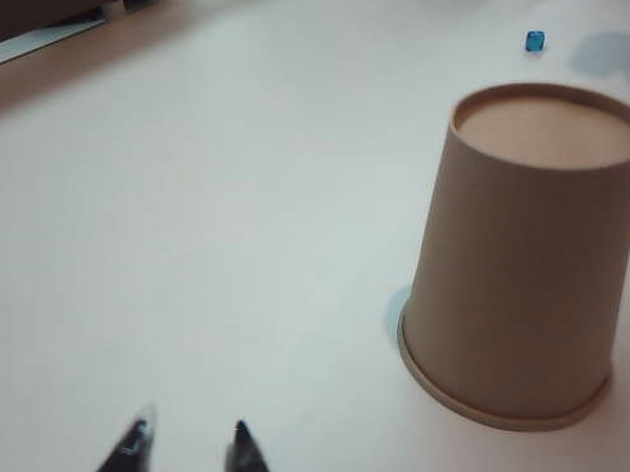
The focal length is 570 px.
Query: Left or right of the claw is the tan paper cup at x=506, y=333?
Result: right
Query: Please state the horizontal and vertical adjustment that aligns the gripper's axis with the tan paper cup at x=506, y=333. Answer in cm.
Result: right: 8.7, then down: 3.7
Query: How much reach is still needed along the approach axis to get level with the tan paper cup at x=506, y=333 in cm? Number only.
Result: 7.2
